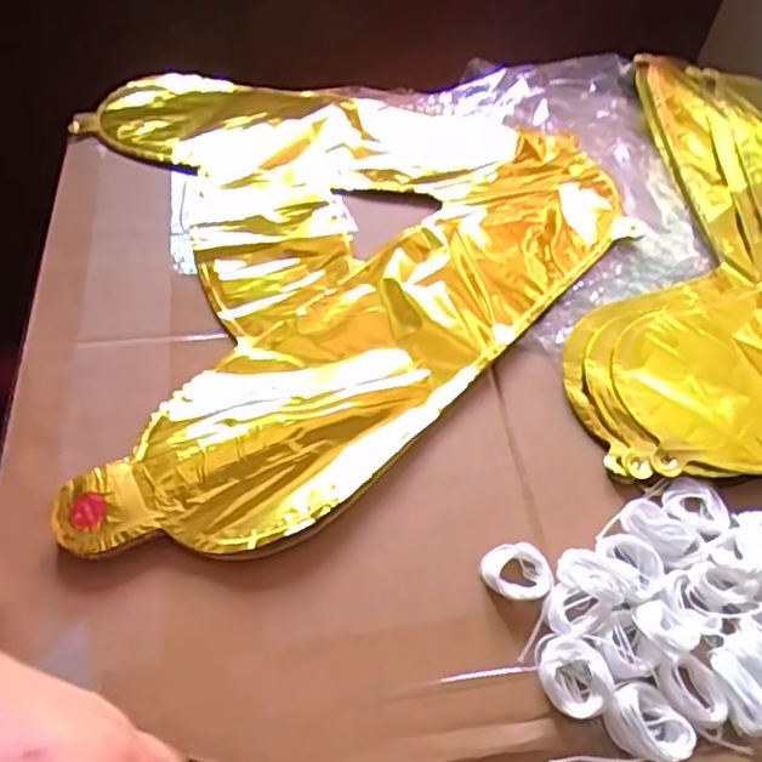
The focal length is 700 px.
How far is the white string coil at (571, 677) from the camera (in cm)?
28.7
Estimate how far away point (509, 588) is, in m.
0.309
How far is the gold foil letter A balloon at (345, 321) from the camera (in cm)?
44.2
